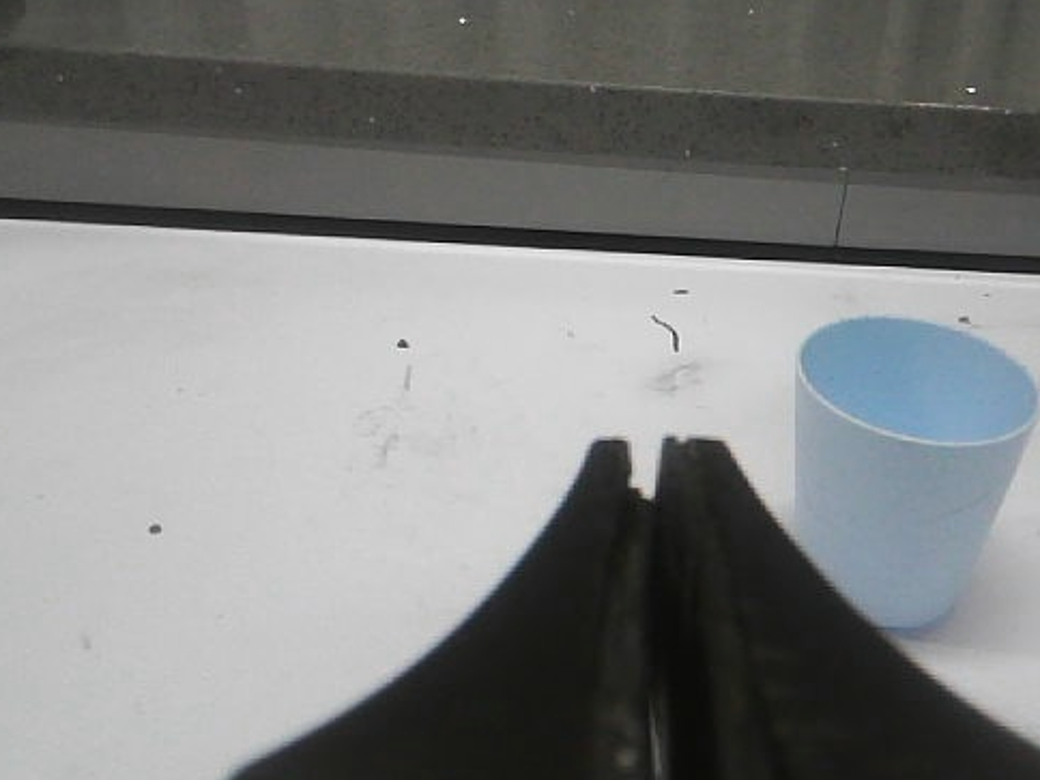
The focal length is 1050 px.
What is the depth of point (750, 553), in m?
0.090
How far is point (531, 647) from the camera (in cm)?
7.4
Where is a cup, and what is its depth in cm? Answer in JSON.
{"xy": [916, 413], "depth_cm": 37.2}
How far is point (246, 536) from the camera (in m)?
0.365
